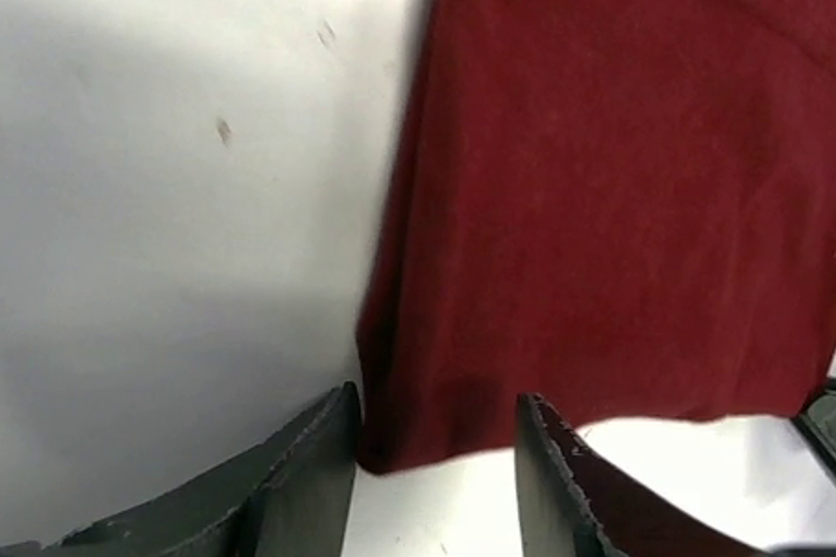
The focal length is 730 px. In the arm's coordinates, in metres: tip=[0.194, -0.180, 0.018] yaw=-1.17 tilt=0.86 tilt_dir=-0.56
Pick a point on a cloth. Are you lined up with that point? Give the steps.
Cloth: pixel (677, 106)
Where the gripper would land, going straight down: (411, 393)
Offset right in the image: about 0.086 m
Offset up in the image: about 0.051 m
Image right, in the arm's axes = (cos(yaw), sin(yaw)) = (cos(-1.17), sin(-1.17)) = (0.390, -0.921)
Image up, in the arm's axes = (-sin(yaw), cos(yaw)) = (0.921, 0.390)
Move = offset right * image right + offset up * image up = 0.086 * (0.390, -0.921) + 0.051 * (0.921, 0.390) = (0.081, -0.059) m
New position = tip + move = (0.194, -0.180) + (0.081, -0.059) = (0.275, -0.239) m
Distance to move = sqrt(0.081^2 + (-0.059)^2) = 0.100 m
Lined up (within 0.02 m)? 0.100 >= 0.02, so no
